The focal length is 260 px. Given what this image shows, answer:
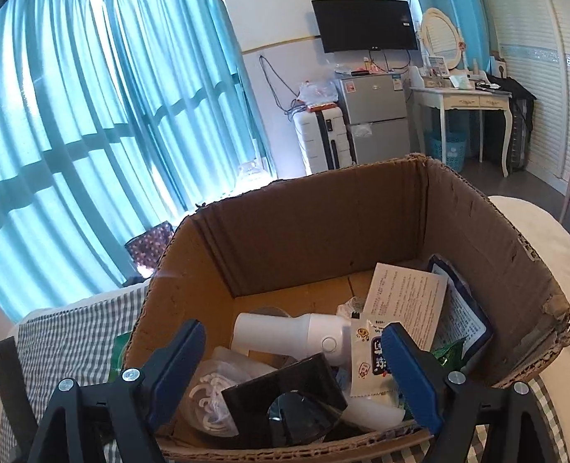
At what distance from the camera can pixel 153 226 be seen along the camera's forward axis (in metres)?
1.719

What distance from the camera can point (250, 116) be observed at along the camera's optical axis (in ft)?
5.570

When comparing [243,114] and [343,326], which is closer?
[343,326]

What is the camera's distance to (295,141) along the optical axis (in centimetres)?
175.5

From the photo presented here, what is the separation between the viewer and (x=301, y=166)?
72.82 inches

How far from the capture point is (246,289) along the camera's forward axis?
1.029ft

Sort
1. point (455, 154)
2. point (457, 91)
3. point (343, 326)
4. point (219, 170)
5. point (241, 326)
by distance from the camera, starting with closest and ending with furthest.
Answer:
point (343, 326)
point (241, 326)
point (457, 91)
point (455, 154)
point (219, 170)

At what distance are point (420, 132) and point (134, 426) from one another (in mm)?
2039

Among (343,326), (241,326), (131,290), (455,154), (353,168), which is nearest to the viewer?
(343,326)

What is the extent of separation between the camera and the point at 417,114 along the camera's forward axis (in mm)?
1531

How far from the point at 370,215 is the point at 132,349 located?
248 mm

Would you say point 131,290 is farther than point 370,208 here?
Yes

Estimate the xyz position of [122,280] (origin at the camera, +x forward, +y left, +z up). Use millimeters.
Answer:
(1257, 955, -263)

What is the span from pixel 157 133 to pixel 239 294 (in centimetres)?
187.8

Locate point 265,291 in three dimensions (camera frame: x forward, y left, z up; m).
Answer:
(0.318, 0.025, -0.076)

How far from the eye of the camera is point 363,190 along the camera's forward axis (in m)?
0.245

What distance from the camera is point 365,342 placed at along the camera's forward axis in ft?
0.502

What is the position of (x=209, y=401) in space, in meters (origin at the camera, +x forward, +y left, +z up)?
(0.156, 0.059, -0.128)

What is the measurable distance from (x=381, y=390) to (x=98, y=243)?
4.804 ft

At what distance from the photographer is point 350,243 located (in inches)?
10.98

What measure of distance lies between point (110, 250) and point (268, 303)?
133.4cm

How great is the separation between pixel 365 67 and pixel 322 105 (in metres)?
0.447

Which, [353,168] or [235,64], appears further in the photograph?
[235,64]
